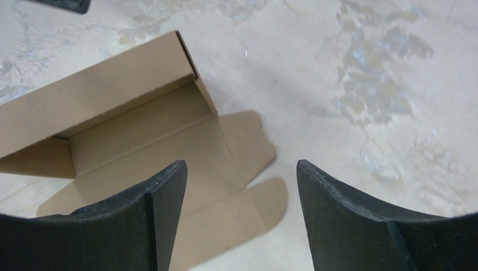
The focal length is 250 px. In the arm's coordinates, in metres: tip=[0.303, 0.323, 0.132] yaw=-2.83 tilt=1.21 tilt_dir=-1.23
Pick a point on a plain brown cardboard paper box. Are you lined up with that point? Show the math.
Plain brown cardboard paper box: at (98, 129)
Spot straight below the gripper: (249, 188)
Gap right in the image ≈ -0.179 m
Gap up in the image ≈ 0.069 m
Image right, in the arm's axes = (cos(yaw), sin(yaw)) = (cos(-2.83), sin(-2.83)) = (-0.952, -0.307)
Image up, in the arm's axes = (-sin(yaw), cos(yaw)) = (0.307, -0.952)
Move = gap right · image right + gap up · image up = -0.179 · (-0.952, -0.307) + 0.069 · (0.307, -0.952) = (0.192, -0.011) m
New position = tip + move = (0.303, 0.323) + (0.192, -0.011) = (0.495, 0.312) m
Length of the move = √(0.192² + (-0.011)²) = 0.192 m
Lined up (within 0.02 m)? 0.192 ≥ 0.02, so no
